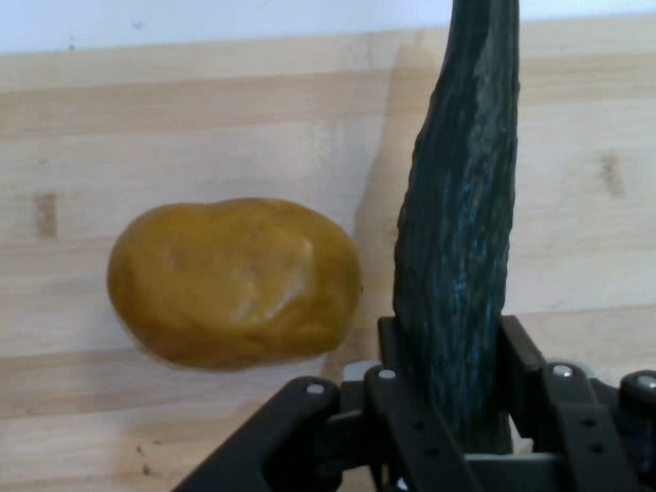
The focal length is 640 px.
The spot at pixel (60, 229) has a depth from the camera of 27.6 cm.
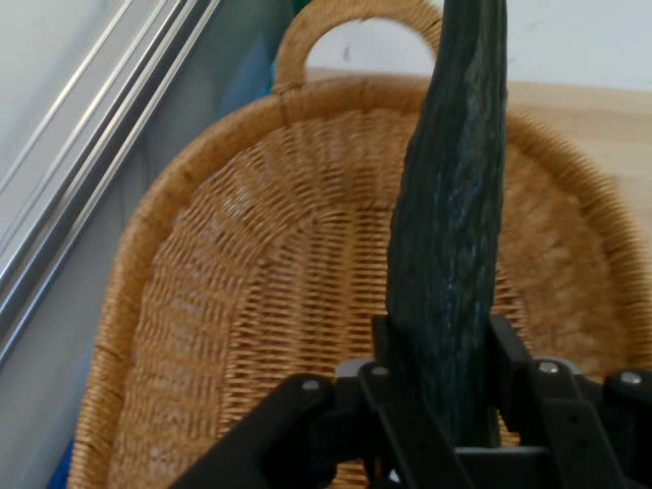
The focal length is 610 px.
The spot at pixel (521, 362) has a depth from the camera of 14.3 cm.
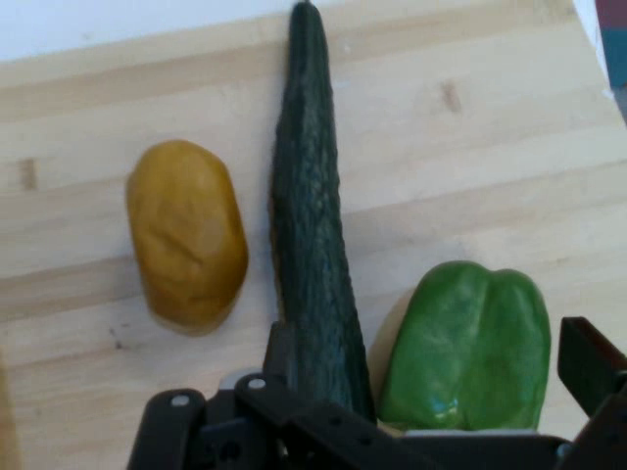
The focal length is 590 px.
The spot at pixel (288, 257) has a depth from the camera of 29.1 cm.
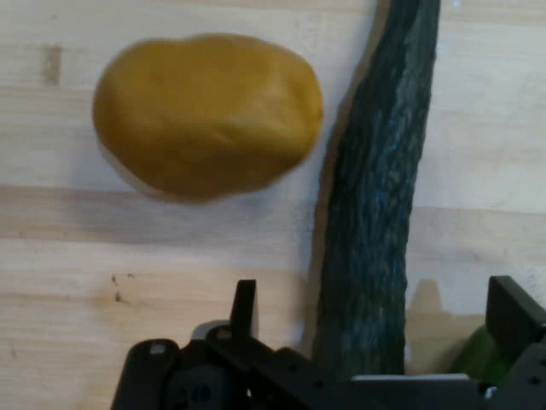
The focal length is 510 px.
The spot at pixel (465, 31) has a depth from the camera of 26.2 cm.
